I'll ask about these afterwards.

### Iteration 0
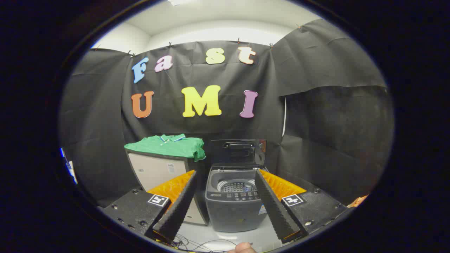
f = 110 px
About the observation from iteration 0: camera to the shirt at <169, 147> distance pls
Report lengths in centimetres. 50.5 centimetres
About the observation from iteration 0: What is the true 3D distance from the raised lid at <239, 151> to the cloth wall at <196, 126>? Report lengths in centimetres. 51.6 centimetres

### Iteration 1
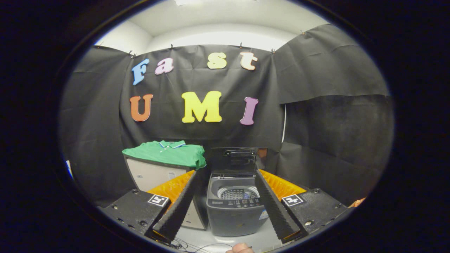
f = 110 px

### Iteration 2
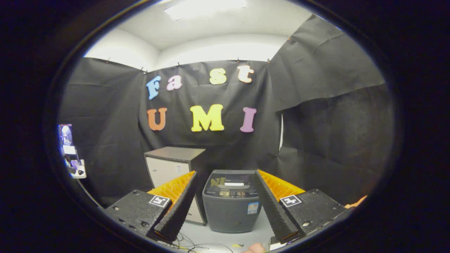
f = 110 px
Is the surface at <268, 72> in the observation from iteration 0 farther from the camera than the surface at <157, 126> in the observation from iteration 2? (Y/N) N
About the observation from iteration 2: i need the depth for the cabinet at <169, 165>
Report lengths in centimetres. 56.1 centimetres
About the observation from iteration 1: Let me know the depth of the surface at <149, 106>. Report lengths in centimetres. 93.3 centimetres
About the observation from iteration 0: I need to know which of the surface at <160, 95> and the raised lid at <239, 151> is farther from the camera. the surface at <160, 95>
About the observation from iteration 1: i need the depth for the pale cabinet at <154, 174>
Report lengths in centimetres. 40.4 centimetres
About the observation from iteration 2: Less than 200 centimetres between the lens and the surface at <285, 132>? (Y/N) Y
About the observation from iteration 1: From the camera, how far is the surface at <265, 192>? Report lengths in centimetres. 9.2 centimetres
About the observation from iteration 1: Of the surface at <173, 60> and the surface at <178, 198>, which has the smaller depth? the surface at <178, 198>
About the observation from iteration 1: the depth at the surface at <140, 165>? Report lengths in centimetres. 39.8 centimetres
